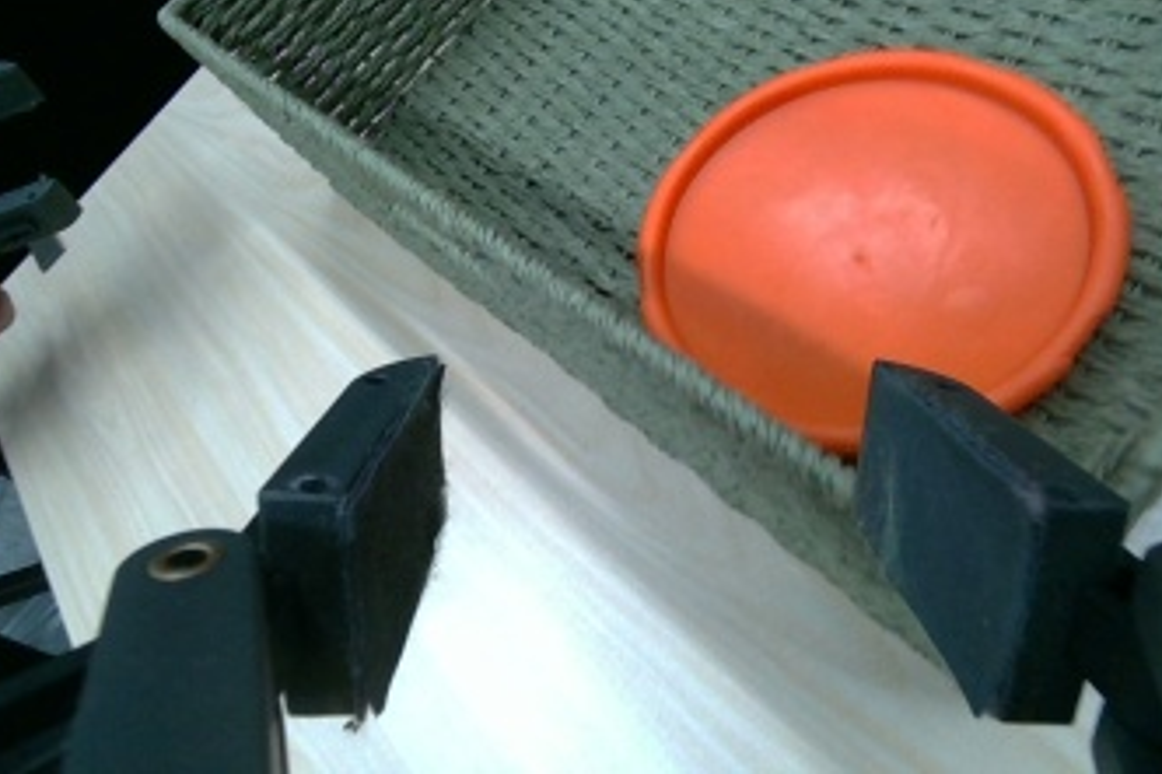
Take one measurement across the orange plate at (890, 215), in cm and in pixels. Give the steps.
Real size ≈ 14.4 cm
Opposite edges: (716, 119), (1068, 361)
Size in the image = sqrt((1068 - 716)^2 + (361 - 119)^2) = 427 px
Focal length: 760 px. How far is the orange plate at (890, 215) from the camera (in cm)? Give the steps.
Distance = focal length * real size / size in the image = 760 * 14.4 / 427 = 25.6 cm
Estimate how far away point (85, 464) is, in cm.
41.8
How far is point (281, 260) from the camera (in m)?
0.418
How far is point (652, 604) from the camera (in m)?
0.250
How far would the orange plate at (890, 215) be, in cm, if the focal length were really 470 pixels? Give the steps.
Distance = focal length * real size / size in the image = 470 * 14.4 / 427 = 15.9 cm
